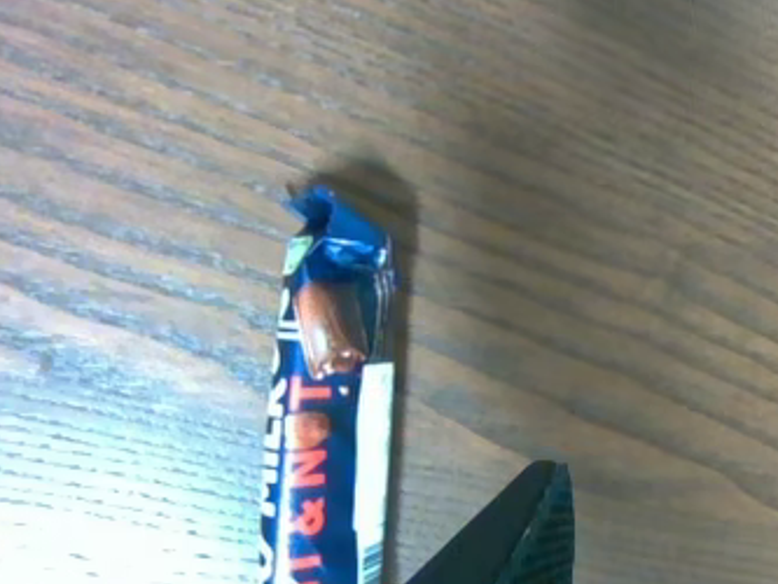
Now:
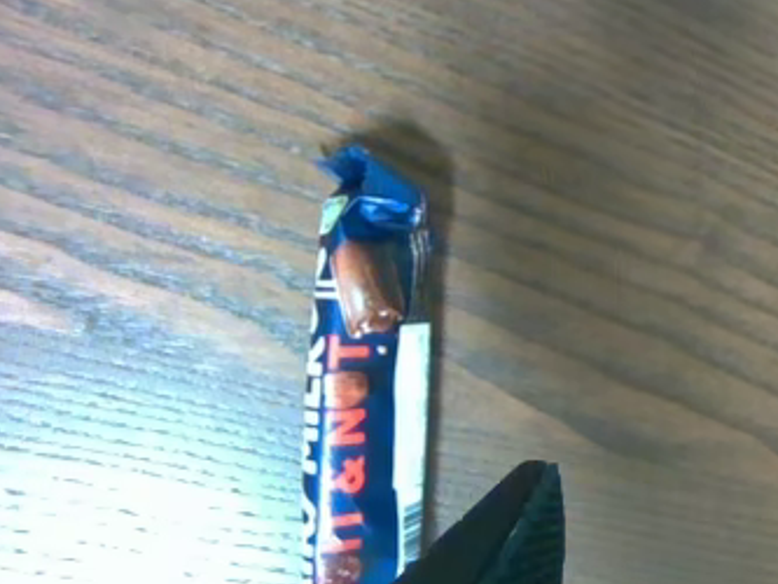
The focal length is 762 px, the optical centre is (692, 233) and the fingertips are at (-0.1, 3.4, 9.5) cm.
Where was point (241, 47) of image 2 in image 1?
[207, 87]
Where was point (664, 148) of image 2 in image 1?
[629, 187]
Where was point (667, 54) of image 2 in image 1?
[632, 96]
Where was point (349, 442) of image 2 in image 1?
[308, 484]
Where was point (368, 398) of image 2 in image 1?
[329, 439]
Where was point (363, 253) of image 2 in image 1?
[326, 294]
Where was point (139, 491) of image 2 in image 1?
[90, 535]
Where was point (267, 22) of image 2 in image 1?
[234, 62]
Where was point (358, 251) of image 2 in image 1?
[322, 292]
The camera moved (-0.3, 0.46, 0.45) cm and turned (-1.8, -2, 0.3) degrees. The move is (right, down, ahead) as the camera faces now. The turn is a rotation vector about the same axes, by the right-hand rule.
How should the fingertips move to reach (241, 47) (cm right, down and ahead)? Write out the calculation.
Same point in image 1: (207, 87)
Lens distortion: small
Without the rotation = (207, 87) rotated by (1.8, 2, -0.3) degrees = (240, 68)
Parallax in y = 68 - 47 = 21 px
Pixels from centre = 68 - 233 = -165 px
Depth = (focal length * move down - pixels from centre * move ahead) / parallax = (762 * 0.46 - (-165) * 0.45) / 21 = (350.52 - (-74.25)) / 21 = 424.77 / 21 = 20.2 cm
Right of the camera ≈ -12.1 cm
Down from the camera ≈ -5.0 cm
Offset = (right, down, depth) - fingertips = (-12.1, -5.0, 20.2) - (-0.1, 3.4, 9.5) = (-12.0, -8.4, 10.7) cm
Between the fingers? no
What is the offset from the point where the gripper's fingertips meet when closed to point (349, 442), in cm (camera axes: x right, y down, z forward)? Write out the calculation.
Same point in image 1: (308, 484)
Lens distortion: small
Without the rotation = (308, 484) rotated by (1.8, 2, -0.3) degrees = (346, 456)
Parallax in y = 456 - 442 = 14 px
Pixels from centre = 456 - 233 = 223 px
Depth = (focal length * move down - pixels from centre * move ahead) / parallax = (762 * 0.46 - 223 * 0.45) / 14 = (350.52 - 100.35) / 14 = 250.17 / 14 = 17.9 cm
Right of the camera = (x - centre x) * depth / focal length = (349 - 692) * 17.9 / 762 = -8.1 cm
Down from the camera = (y - centre y) * depth / focal length = (442 - 233) * 17.9 / 762 = 4.9 cm
Offset = (right, down, depth) - fingertips = (-8.1, 4.9, 17.9) - (-0.1, 3.4, 9.5) = (-8.0, 1.5, 8.4) cm
Between the fingers? no
